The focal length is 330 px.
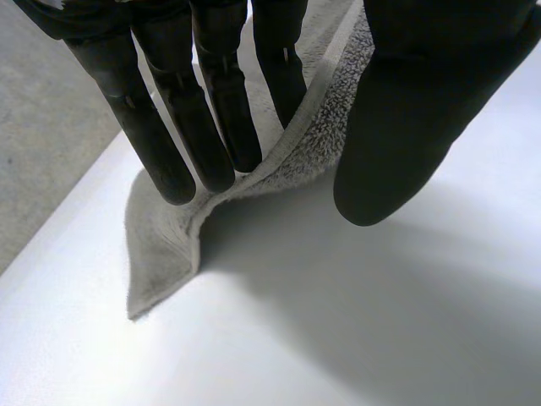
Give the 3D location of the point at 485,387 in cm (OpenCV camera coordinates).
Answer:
(13.4, 11.4, 20.5)

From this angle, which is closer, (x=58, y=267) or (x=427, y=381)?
(x=427, y=381)

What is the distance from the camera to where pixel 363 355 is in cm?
24.1

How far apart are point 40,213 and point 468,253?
0.648 m

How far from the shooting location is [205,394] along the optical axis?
0.268 m

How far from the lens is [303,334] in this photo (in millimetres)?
266

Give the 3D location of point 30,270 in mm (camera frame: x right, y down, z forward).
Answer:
(-359, 96, 489)

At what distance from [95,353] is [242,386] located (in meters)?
0.176

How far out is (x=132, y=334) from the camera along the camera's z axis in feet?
1.098

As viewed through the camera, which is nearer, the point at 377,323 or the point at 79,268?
the point at 377,323

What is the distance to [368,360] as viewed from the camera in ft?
0.780

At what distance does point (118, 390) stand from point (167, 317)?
0.244 ft

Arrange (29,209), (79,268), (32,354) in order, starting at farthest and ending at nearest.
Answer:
1. (29,209)
2. (79,268)
3. (32,354)

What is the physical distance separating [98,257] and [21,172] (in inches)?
10.22

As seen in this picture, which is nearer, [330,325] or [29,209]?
[330,325]

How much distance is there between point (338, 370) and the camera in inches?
9.49

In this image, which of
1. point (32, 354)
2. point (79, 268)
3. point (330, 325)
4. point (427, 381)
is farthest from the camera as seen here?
point (79, 268)

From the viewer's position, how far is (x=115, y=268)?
16.03 inches

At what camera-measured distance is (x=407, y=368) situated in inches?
8.92

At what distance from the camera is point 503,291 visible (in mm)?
233

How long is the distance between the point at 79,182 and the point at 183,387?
1.534ft

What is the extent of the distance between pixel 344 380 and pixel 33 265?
19.13 inches

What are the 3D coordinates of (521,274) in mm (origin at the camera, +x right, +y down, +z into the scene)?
(178, 49, 234)
